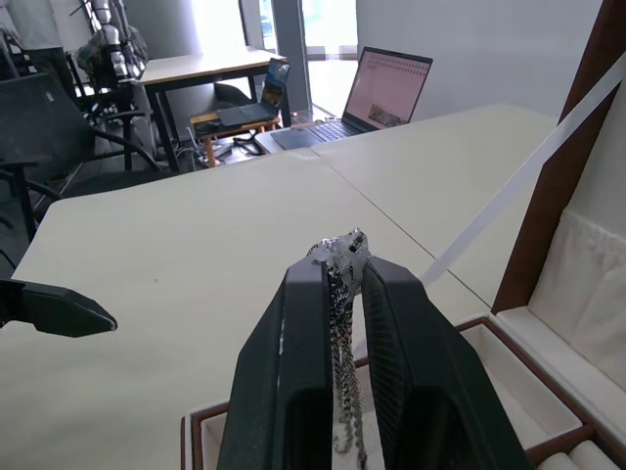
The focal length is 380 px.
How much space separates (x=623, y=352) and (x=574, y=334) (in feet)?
0.069

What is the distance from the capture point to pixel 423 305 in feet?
0.240

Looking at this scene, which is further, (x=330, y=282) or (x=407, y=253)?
(x=407, y=253)

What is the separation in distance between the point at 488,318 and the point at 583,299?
0.044 m

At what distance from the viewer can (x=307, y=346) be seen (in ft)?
0.207

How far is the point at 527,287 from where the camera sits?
19.9 centimetres

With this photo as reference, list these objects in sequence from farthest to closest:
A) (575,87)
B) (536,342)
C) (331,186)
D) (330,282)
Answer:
(331,186) → (536,342) → (575,87) → (330,282)

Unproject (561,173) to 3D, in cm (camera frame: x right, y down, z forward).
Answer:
(10.9, -2.6, 16.5)

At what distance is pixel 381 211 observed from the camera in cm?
42.4

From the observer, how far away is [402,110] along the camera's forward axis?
990 mm

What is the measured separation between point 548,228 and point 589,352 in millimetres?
61

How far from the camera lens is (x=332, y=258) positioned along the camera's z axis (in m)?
0.096

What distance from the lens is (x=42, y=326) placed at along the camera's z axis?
210 mm

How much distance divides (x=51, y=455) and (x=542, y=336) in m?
0.282

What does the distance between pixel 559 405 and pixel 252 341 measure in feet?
0.502

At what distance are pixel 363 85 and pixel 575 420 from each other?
111.9 centimetres

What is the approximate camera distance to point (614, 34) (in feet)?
0.459

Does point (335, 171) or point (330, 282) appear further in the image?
point (335, 171)

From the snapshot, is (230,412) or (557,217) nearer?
(230,412)

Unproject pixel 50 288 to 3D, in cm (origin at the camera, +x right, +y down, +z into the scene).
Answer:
(-14.4, 3.0, 20.7)

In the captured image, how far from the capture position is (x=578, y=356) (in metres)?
0.174

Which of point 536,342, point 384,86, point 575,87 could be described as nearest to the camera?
point 575,87

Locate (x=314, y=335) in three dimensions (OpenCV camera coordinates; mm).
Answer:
(0, 17, 65)
